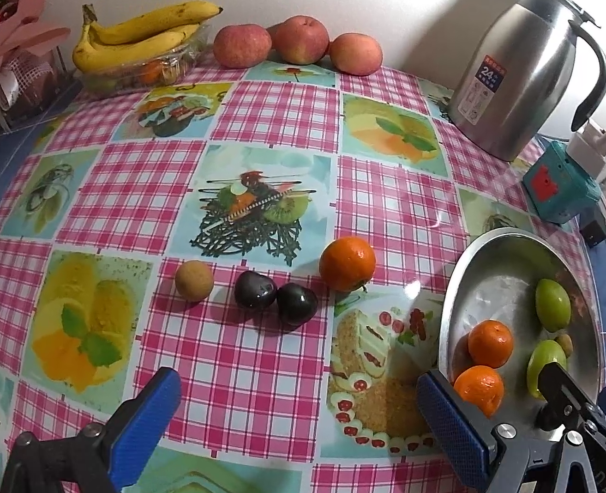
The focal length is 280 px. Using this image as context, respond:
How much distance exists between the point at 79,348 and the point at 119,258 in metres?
0.08

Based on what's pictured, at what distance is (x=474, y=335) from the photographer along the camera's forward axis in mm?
171

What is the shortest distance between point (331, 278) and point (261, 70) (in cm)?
32.0

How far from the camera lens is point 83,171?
22.8cm

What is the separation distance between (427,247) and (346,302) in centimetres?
8.8

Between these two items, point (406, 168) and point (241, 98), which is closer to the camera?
point (406, 168)

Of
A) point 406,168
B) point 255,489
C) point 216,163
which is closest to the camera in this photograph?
point 255,489

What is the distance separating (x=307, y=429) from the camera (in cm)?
14.7

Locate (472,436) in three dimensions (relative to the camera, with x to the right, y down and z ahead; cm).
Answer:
(5.2, 5.4, 5.9)

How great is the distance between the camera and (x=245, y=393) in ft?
0.51

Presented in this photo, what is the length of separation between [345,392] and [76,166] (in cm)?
34.1

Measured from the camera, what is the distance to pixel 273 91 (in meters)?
0.30

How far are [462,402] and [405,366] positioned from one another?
0.10 metres

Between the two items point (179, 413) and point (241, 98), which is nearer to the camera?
point (179, 413)

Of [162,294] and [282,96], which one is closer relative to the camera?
[162,294]

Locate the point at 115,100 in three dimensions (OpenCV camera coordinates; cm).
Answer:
(-25.3, -21.4, 29.1)

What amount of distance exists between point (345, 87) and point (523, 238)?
273mm

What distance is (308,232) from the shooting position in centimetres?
21.3

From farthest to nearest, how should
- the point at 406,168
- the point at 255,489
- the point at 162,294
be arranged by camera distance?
the point at 406,168, the point at 162,294, the point at 255,489

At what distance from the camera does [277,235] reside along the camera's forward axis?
21.0 centimetres

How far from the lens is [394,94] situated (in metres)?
0.34

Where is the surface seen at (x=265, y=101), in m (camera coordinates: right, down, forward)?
(-0.041, -0.163, 0.287)

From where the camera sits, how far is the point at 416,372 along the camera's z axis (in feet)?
0.56
